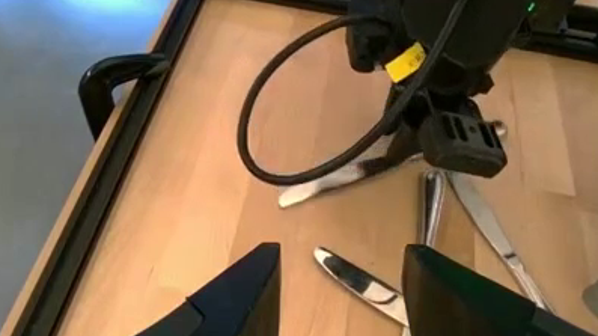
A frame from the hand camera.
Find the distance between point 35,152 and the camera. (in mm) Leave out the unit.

1422

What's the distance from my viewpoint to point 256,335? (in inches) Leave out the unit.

3.1

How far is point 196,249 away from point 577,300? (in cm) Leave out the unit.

29.4

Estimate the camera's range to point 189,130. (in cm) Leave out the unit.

43.3

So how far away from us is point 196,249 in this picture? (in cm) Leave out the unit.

36.8

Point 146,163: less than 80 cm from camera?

Yes

